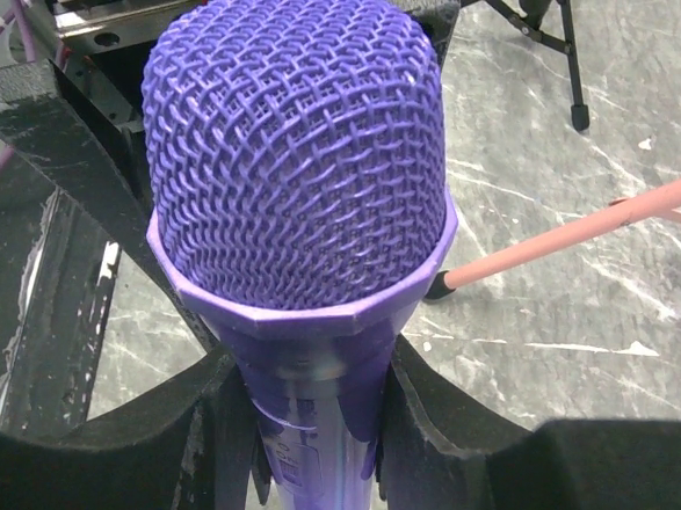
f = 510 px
> From fingertips to the slim purple plastic microphone @ (303, 225), what's the distance? Report lengths in cm.
8.0
